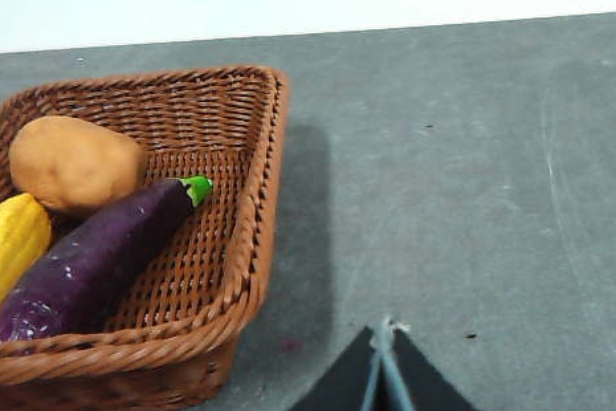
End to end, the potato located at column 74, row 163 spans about 7.8 centimetres.
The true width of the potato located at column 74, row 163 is 5.3 centimetres.
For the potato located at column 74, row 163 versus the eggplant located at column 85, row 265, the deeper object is the potato.
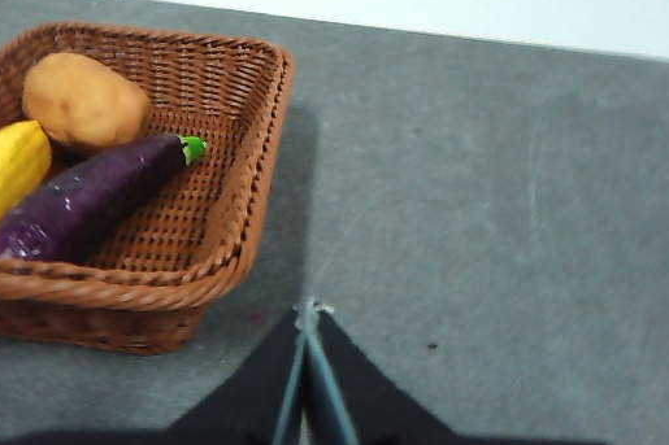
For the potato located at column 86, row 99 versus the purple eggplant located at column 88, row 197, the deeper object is the potato.
